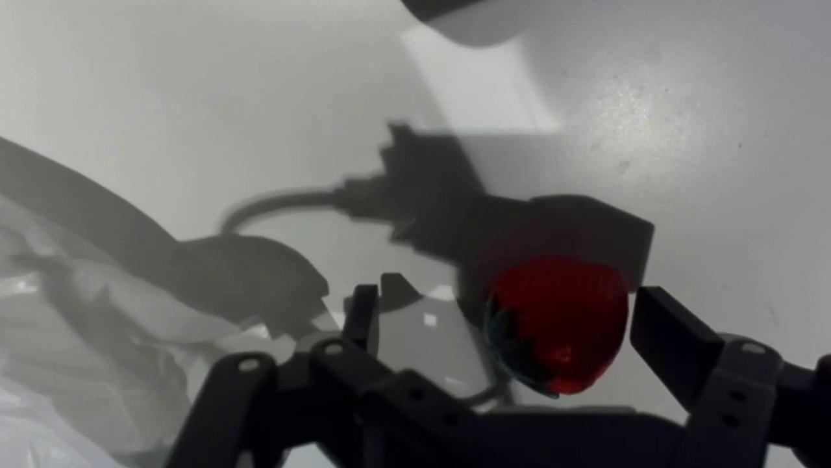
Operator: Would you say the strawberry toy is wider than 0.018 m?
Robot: Yes.
